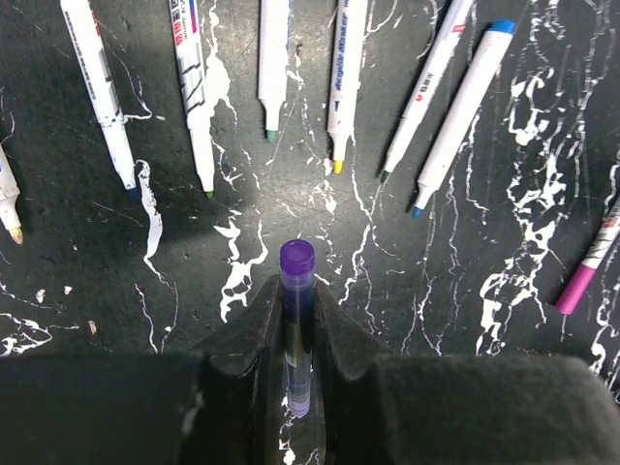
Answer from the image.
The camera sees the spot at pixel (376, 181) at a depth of 214 mm.
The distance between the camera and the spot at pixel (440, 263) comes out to 253 mm.
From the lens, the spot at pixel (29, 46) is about 144 mm away.
